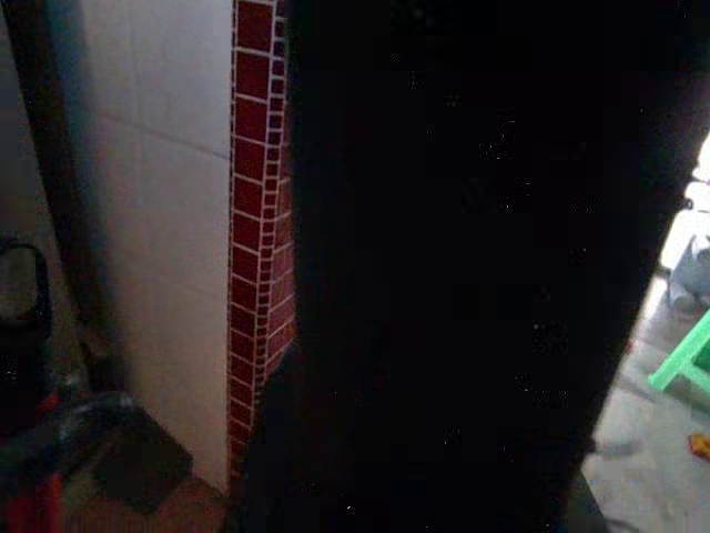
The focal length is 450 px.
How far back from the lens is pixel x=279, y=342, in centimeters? 67.5cm
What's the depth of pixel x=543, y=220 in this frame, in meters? 0.058m
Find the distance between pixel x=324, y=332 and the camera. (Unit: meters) 0.063m
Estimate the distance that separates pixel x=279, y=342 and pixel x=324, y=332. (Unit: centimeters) 63.1cm
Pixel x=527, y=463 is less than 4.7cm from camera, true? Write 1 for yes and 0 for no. 0
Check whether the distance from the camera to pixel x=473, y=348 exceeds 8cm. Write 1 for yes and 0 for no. 0
